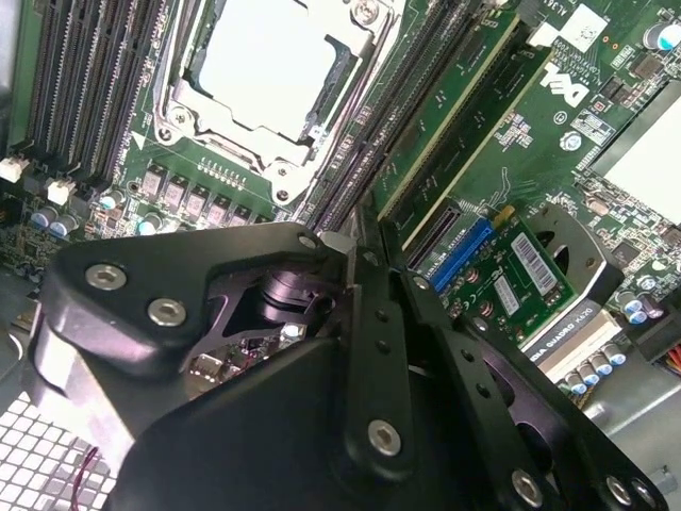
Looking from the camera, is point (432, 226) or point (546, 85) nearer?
point (546, 85)

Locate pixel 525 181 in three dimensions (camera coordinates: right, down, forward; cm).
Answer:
(8.1, -3.1, 18.3)

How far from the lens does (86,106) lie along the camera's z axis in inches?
6.78

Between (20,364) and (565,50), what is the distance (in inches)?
10.46

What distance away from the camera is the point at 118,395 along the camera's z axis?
65 millimetres

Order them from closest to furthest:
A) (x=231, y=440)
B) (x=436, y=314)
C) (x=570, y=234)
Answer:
(x=231, y=440) < (x=436, y=314) < (x=570, y=234)

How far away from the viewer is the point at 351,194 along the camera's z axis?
189 millimetres

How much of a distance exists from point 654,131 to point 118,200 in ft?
0.74

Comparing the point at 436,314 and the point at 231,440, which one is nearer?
the point at 231,440

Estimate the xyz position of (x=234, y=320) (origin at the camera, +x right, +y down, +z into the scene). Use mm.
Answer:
(-25, 17, 102)

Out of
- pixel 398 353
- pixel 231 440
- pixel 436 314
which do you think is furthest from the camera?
pixel 436 314

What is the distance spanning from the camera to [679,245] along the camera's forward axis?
195 millimetres

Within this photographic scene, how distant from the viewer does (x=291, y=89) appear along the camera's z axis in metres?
0.16

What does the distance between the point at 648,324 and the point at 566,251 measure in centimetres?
10.6

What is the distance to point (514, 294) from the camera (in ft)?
0.50

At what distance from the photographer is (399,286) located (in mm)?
128

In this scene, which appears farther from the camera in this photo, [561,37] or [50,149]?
[50,149]

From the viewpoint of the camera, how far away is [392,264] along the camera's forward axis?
0.446ft

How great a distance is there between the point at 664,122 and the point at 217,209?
0.18 m

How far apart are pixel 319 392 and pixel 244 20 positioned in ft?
0.44

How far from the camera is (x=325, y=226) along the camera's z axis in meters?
0.20

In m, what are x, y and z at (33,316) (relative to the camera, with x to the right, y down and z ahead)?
(-0.154, 0.032, 0.210)

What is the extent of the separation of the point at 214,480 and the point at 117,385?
2.4 centimetres
